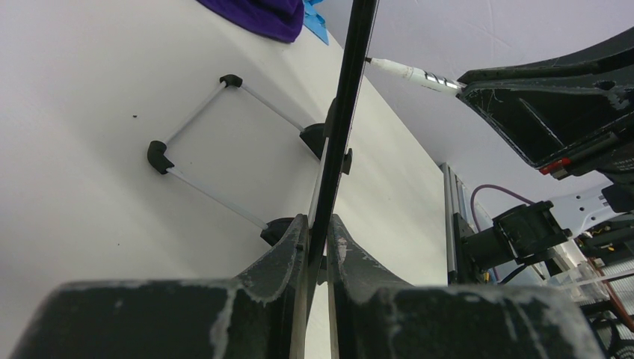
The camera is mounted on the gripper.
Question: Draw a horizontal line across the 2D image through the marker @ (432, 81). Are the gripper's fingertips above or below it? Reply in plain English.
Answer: In the 2D image, the gripper's fingertips are below the marker @ (432, 81).

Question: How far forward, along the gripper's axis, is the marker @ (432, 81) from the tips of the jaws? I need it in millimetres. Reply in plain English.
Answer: The forward offset of the marker @ (432, 81) from the gripper's fingertips along the tool axis is 110 millimetres.

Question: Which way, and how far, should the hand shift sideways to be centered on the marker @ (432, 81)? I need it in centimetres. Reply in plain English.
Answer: For the fingers to line up with the marker @ (432, 81), the hand should shift 7.8 centimetres right.

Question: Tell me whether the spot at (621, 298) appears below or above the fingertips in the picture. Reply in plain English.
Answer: In the picture, the spot at (621, 298) is below the fingertips.

